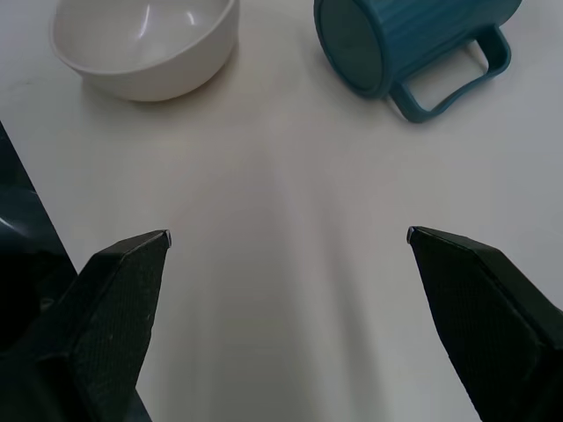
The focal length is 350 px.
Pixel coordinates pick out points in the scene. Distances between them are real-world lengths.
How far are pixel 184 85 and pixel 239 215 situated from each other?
9.7 centimetres

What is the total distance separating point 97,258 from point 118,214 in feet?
0.585

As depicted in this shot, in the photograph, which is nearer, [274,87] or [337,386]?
[337,386]

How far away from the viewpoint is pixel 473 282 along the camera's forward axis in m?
0.071

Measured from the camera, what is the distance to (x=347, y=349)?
19.0 centimetres

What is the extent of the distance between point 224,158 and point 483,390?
0.209 m

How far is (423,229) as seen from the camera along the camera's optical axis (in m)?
0.095

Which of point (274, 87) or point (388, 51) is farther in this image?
point (274, 87)

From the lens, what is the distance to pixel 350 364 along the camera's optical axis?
0.187 meters

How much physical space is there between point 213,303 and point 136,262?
5.41 inches

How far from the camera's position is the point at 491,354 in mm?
66

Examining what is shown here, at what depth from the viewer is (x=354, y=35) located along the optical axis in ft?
0.682

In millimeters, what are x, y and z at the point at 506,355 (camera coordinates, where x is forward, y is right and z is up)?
(62, 42, -27)

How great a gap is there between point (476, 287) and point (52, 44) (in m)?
0.274

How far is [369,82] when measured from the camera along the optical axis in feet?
0.730

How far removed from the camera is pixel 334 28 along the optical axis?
22.1 cm

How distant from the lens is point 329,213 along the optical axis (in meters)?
0.224

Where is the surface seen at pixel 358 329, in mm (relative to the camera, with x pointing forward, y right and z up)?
(194, 47, -68)

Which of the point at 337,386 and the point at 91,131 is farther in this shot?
the point at 91,131

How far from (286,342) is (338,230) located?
0.074 meters

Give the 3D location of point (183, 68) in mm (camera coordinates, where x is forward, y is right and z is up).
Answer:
(217, -58, 89)
